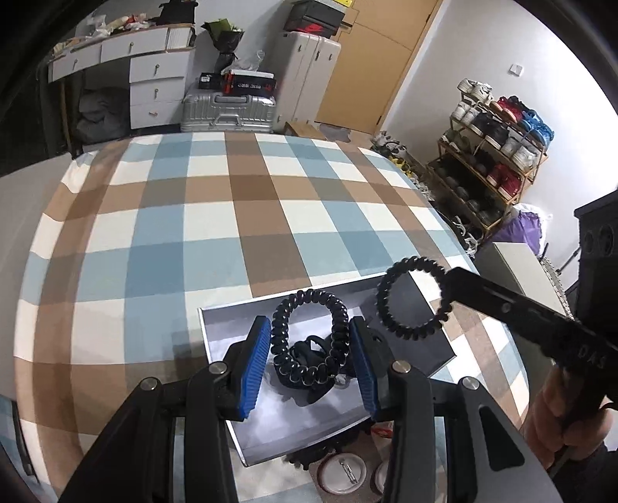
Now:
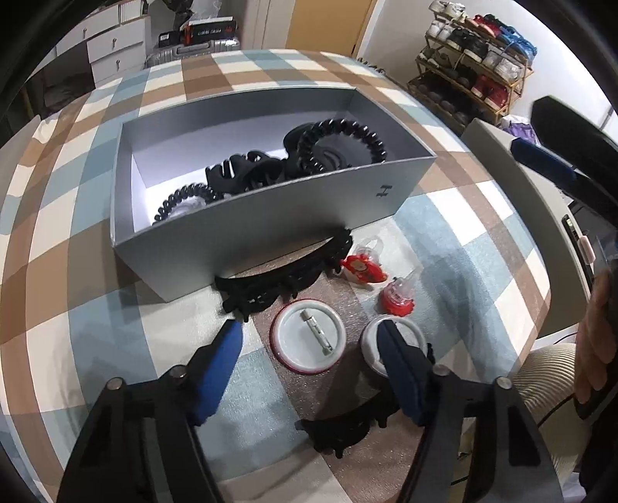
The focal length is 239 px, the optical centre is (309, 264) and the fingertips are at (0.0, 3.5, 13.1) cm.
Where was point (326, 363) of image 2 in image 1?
[352, 489]
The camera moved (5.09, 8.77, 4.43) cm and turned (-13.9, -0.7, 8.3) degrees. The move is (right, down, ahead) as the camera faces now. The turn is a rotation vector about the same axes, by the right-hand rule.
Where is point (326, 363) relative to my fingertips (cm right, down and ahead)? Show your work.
Same point in image 1: (352, 489)
Lens distortion: too large to triangulate
Depth by eye ≈ 12.1 cm
Right of the camera ≈ 0.9 cm
Down from the camera ≈ 5.3 cm
From the fingertips = (right, down, depth) - fingertips = (0.9, 5.3, 12.1) - (0.0, 3.5, 13.1) = (0.9, 1.8, -1.0) cm
Would closing now pinch that exact spot? maybe
